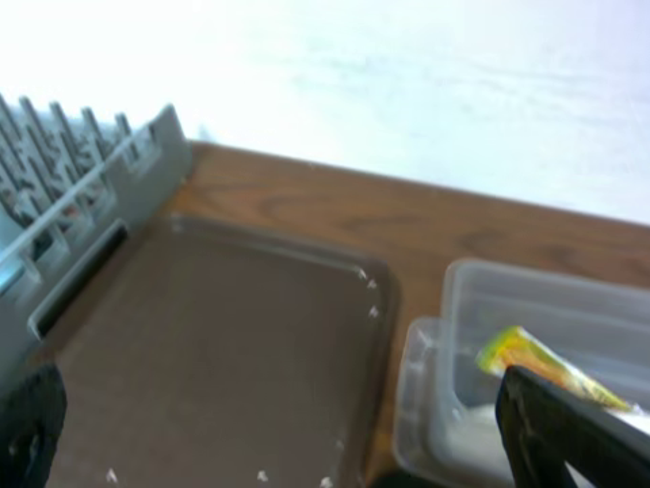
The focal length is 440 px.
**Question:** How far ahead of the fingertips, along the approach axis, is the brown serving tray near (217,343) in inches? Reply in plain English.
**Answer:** 10.3 inches from the fingertips.

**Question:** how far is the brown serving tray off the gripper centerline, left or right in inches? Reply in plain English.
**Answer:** From here, 2.2 inches left.

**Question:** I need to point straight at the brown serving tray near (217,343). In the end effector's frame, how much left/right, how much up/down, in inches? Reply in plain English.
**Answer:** Go 2.2 inches left and 7.3 inches down.

